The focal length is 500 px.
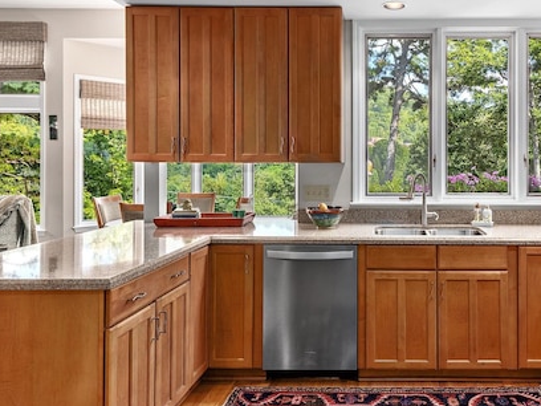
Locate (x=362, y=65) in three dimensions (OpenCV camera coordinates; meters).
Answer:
(0.69, -1.02, 3.63)

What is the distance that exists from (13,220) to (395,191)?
3302 mm

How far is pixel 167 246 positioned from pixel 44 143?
3.28 m

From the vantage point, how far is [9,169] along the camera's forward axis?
18.2 feet

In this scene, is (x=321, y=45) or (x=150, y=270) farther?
(x=321, y=45)

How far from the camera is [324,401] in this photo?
9.08ft

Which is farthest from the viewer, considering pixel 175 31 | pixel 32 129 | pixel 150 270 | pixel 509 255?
pixel 32 129

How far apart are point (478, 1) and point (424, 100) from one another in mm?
811

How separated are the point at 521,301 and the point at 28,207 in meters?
4.09

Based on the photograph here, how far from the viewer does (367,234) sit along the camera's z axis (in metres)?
3.07

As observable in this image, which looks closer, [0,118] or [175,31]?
[175,31]

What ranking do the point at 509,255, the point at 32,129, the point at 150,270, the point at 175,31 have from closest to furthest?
the point at 150,270 → the point at 509,255 → the point at 175,31 → the point at 32,129

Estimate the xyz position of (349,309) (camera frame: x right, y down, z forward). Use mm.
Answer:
(478, 639, 2972)

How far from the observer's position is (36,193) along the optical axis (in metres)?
5.51

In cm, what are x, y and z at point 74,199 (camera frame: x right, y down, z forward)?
(-201, -4, 539)

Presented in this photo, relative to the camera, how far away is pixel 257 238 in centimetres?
303

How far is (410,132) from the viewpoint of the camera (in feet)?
12.0

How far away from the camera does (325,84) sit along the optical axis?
3262 mm

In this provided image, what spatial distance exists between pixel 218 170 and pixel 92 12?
2.15 metres

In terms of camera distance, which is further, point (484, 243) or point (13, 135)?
point (13, 135)

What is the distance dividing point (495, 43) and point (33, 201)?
4726 mm

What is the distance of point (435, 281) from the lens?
2.89 metres

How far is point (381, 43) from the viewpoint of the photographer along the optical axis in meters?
3.67
